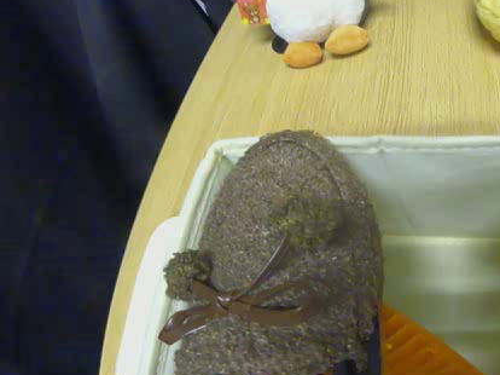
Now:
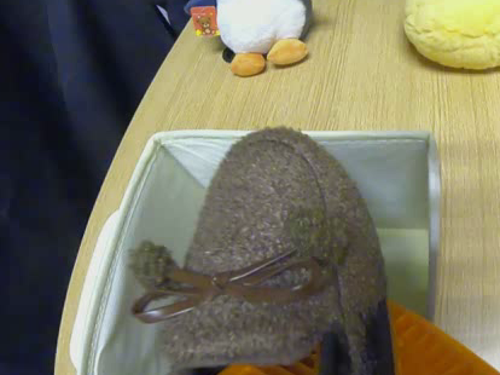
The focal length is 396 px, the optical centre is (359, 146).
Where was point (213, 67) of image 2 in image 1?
[263, 58]
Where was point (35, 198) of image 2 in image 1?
[72, 204]
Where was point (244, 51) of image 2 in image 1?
[298, 40]
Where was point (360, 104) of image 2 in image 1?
[435, 95]
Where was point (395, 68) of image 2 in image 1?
[468, 56]
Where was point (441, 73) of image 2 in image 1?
out of view
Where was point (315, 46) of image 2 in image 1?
[376, 33]
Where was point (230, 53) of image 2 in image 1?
[281, 43]
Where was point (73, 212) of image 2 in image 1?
[113, 216]
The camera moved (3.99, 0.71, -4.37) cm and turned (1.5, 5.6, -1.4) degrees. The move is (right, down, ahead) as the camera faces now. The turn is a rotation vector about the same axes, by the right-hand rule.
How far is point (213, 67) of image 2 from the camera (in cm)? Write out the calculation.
Same point in image 1: (263, 58)
Lens distortion: too large to triangulate
Depth ≈ 54.5 cm
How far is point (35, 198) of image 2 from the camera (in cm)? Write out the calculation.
Same point in image 1: (72, 204)
Lens distortion: too large to triangulate
Depth ≈ 60.5 cm
